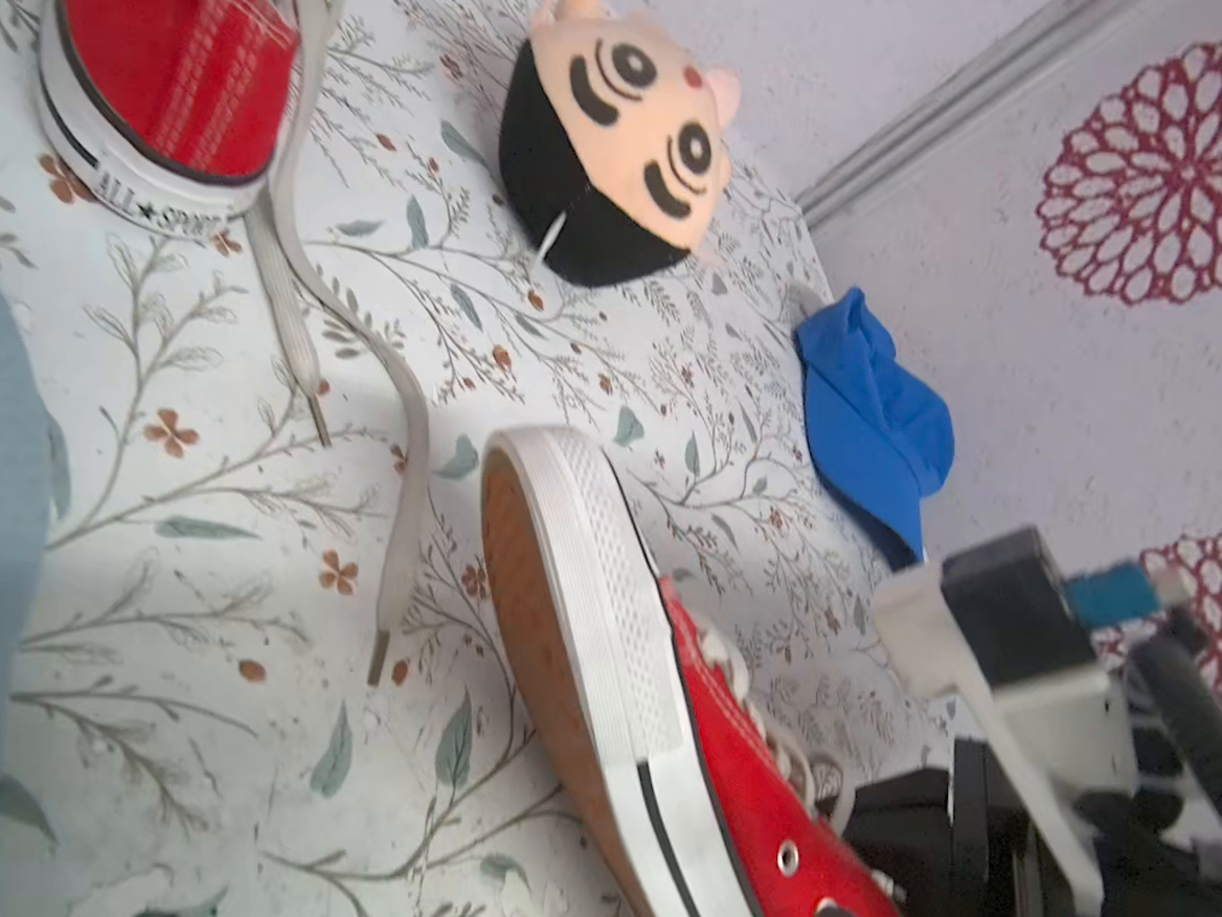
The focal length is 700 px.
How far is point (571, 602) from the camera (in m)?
0.166
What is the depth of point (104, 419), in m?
0.184
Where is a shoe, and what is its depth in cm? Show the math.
Location: (172, 18)
Edges: (38, 60), (289, 85)
Size in pixels = √((289 - 38)² + (85 - 60)²) = 252 px
Real size ≈ 6.8 cm
Distance = focal length × real size / size in pixels = 700 × 6.8 / 252 = 18.9 cm
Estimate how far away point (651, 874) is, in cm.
17.3
